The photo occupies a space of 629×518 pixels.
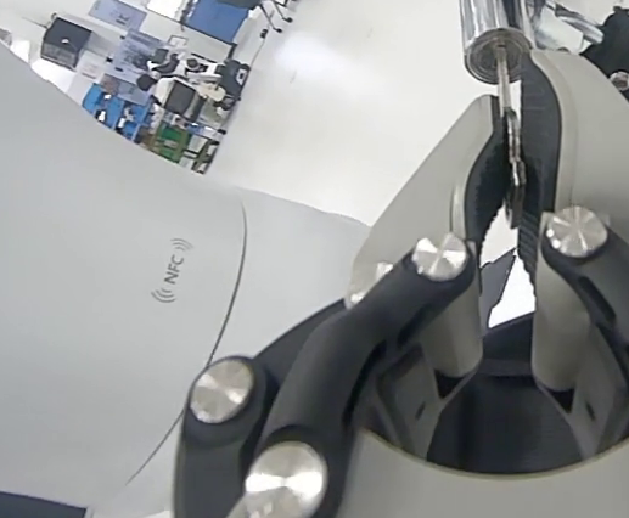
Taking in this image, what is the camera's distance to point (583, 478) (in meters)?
0.062

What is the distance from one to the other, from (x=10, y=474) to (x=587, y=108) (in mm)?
383

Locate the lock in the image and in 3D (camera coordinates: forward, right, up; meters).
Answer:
(481, 9), at (0.138, 0.042, 0.067)

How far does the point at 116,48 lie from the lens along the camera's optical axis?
15.670 ft

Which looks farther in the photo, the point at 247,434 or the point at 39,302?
the point at 39,302

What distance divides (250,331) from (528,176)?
333 mm

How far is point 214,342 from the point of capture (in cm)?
41.4

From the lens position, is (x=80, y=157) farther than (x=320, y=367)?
Yes

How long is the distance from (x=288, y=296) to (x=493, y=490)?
1.244 ft

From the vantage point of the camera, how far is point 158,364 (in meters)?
0.404

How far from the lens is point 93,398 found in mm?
398

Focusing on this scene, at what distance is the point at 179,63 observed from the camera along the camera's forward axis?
15.983 ft

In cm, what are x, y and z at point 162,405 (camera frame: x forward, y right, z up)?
(41.0, -7.7, -7.5)

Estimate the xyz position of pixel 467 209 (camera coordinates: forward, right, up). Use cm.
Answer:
(9.3, 2.5, 0.7)

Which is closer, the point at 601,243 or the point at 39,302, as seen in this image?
the point at 601,243

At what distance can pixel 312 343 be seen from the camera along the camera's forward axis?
8.3cm

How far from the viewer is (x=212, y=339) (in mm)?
413

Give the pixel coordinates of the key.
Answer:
(505, 83)
